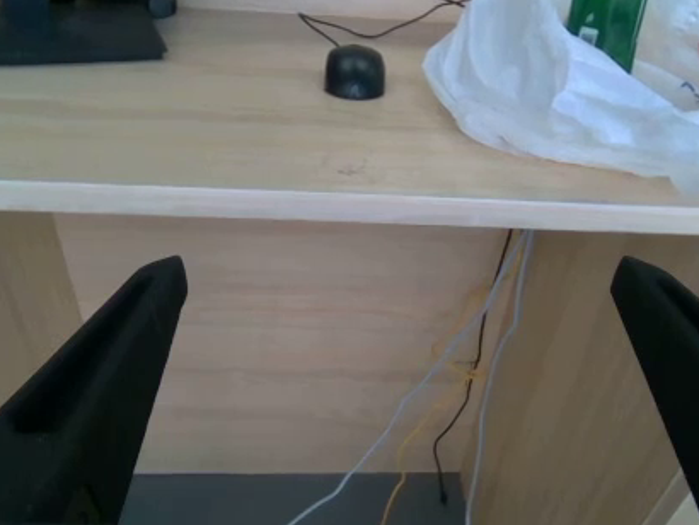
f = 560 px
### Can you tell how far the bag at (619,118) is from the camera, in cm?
30.2 centimetres.

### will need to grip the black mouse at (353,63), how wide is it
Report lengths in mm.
48 millimetres.

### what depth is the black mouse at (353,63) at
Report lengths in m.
0.451 metres.

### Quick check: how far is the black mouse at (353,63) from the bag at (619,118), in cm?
23.0 centimetres.

